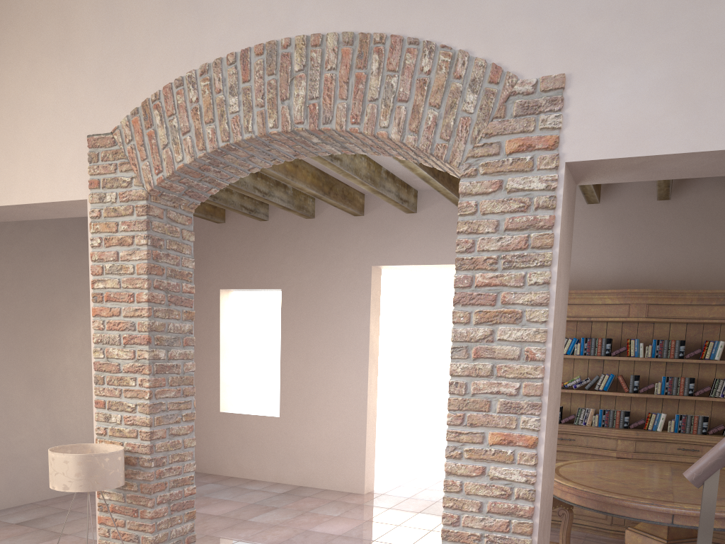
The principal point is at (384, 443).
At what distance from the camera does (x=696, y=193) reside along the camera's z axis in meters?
5.00

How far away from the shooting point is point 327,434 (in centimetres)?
655

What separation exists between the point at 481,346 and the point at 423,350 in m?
6.32

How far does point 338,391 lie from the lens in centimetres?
645

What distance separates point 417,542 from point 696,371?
2.61 meters

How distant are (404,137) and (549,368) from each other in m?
1.23

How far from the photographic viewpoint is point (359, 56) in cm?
293

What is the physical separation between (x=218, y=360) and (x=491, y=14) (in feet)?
16.2

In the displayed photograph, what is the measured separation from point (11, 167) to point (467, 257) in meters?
2.95

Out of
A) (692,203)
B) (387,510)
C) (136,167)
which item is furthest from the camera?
(387,510)

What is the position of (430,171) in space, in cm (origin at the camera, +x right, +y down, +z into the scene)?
(34, -197, 465)

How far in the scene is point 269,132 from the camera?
3161 mm

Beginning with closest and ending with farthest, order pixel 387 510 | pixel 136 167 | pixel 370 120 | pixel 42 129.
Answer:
pixel 370 120, pixel 136 167, pixel 42 129, pixel 387 510

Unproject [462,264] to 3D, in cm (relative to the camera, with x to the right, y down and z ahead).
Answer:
(35, -79, 285)

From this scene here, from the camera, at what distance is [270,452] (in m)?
6.85

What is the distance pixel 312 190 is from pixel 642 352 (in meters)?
2.96

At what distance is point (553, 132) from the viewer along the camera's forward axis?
265cm

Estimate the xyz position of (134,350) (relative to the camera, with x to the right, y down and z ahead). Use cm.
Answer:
(-142, -53, 366)

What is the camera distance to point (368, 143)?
3.13 meters

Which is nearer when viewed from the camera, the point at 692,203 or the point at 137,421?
the point at 137,421

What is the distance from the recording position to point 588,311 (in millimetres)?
5173

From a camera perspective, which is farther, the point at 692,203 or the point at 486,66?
the point at 692,203
